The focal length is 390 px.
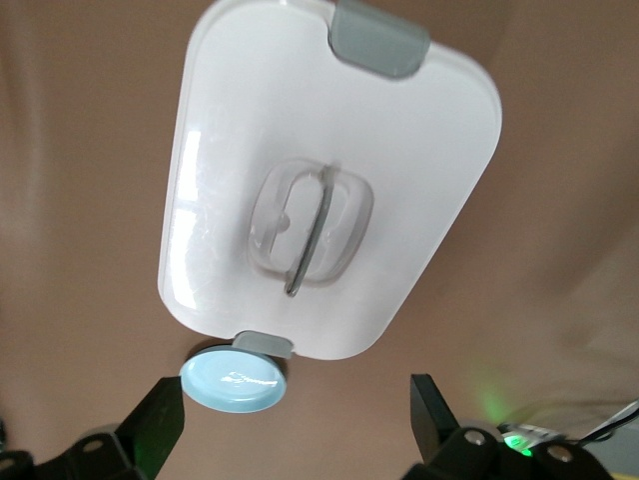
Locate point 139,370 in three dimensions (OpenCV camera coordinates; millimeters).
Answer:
(-334, 235, 702)

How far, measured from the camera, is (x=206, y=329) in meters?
0.411

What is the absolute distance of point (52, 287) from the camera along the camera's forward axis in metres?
0.582

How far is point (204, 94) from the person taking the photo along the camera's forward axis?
0.271m

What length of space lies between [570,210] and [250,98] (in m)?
0.453

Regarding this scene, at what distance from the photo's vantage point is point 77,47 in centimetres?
39.2

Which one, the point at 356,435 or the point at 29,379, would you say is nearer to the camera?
the point at 29,379

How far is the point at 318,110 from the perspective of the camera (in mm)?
279

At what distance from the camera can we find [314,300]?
1.279ft

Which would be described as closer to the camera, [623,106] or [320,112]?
[320,112]

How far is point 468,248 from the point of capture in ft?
1.781

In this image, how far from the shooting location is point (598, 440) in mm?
813

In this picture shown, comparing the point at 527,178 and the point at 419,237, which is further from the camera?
the point at 527,178

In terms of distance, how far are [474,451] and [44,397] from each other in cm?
91.0

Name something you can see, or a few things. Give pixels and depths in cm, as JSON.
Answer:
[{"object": "box", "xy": [399, 150], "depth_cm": 29.8}]

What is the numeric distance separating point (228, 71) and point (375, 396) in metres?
0.665

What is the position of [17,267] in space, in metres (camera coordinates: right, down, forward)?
(-0.445, 0.038, 0.559)

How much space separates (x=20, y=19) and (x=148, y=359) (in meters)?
0.527
